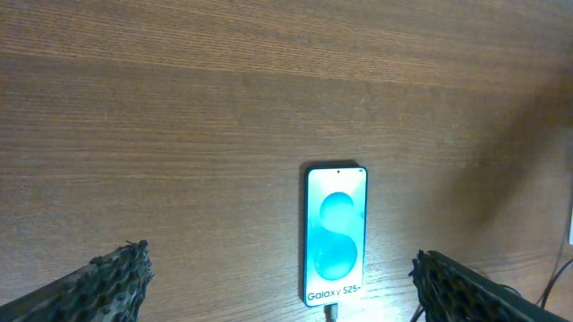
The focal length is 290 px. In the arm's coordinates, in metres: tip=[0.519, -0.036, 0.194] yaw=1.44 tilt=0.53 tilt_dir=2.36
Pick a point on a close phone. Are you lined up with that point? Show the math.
Close phone: at (335, 186)
Where the gripper would land: (216, 186)
Gap right in the picture ≈ 0.126 m
Gap up in the picture ≈ -0.003 m
Picture right, in the arm's axes = (cos(yaw), sin(yaw)) = (cos(1.44), sin(1.44)) = (0.130, 0.991)
Picture up, in the arm's axes = (-sin(yaw), cos(yaw)) = (-0.991, 0.130)
Move = gap right × picture right + gap up × picture up = 0.126 × (0.130, 0.991) + (-0.003) × (-0.991, 0.130) = (0.019, 0.124) m
Goal = tip + move = (0.519, -0.036) + (0.019, 0.124) = (0.538, 0.088) m
Length of the move = √(0.019² + 0.124²) = 0.125 m
Lined up (within 0.02 m)? 0.125 ≥ 0.02, so no
